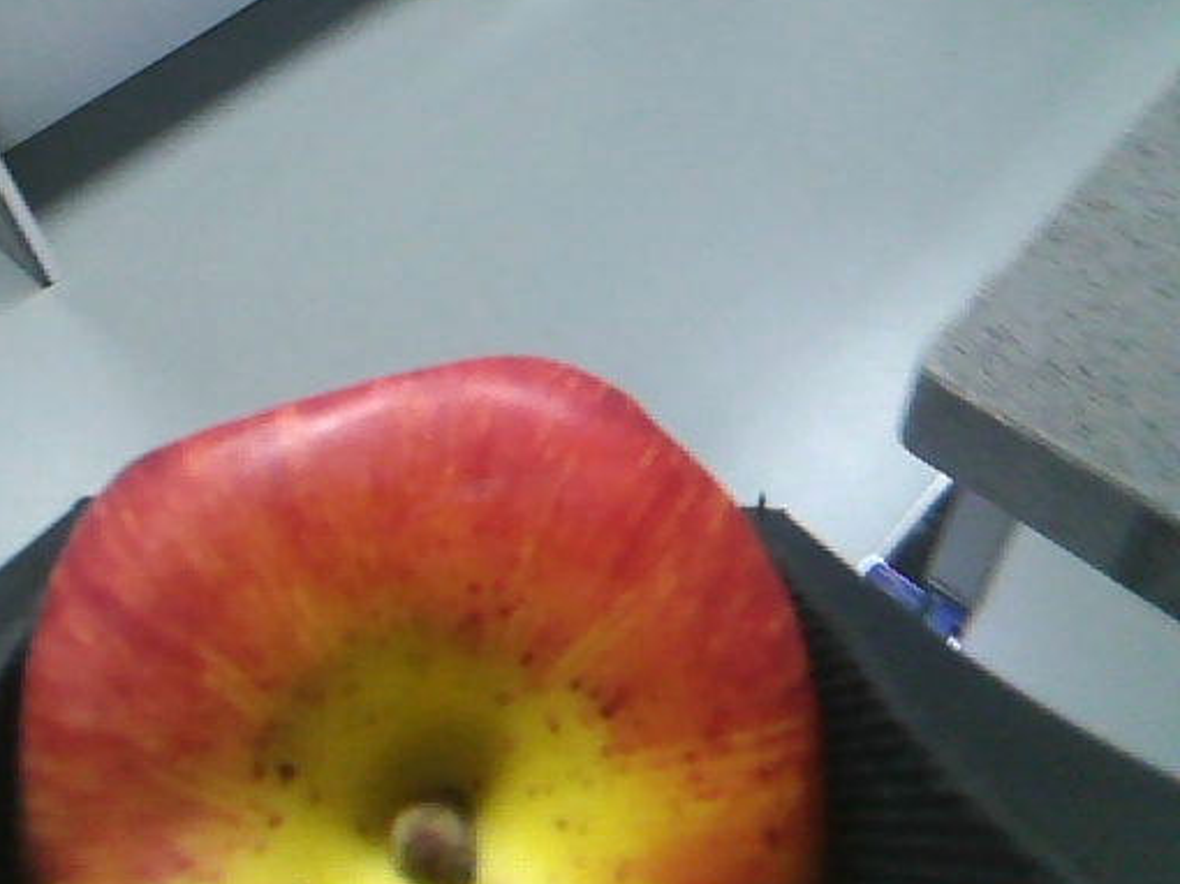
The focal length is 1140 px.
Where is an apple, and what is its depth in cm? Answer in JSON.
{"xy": [422, 570], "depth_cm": 8.5}
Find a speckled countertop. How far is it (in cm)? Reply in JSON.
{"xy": [1077, 394], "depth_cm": 33.3}
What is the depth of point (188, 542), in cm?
8.5
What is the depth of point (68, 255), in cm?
165.2
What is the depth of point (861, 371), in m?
1.367
